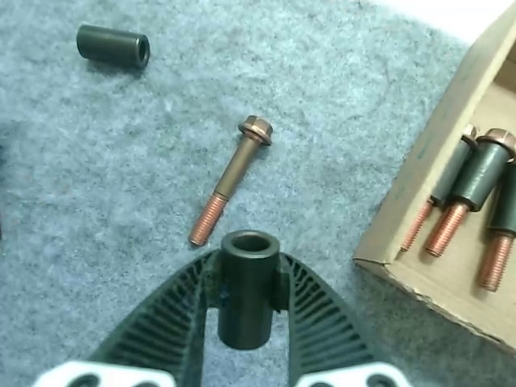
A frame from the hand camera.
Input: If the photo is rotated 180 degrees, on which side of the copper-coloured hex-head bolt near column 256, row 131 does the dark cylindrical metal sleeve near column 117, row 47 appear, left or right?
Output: right
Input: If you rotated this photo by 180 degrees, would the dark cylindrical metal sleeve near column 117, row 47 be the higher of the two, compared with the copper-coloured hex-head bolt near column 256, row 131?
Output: no
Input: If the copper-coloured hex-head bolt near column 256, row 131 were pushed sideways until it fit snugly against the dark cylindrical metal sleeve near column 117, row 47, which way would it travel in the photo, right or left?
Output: left
